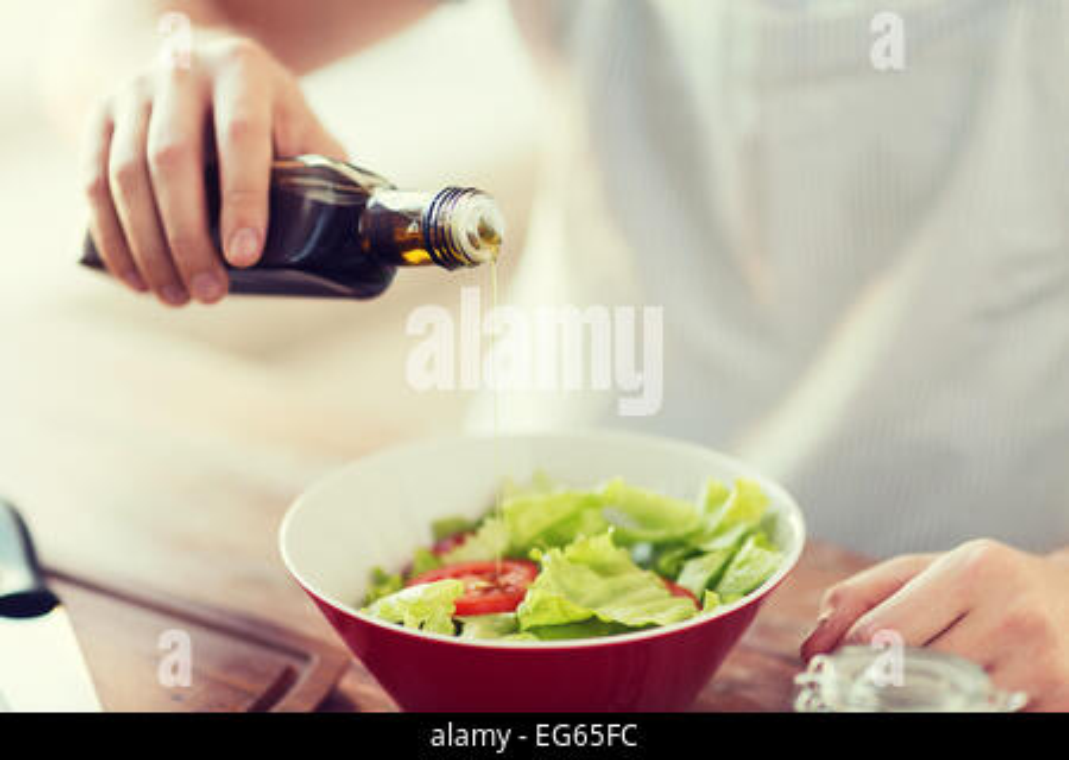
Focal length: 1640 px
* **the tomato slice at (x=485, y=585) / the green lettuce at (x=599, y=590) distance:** 51 mm
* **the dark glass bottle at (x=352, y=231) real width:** 59 mm
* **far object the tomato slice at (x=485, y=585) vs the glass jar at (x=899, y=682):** the tomato slice
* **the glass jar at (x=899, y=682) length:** 78 mm
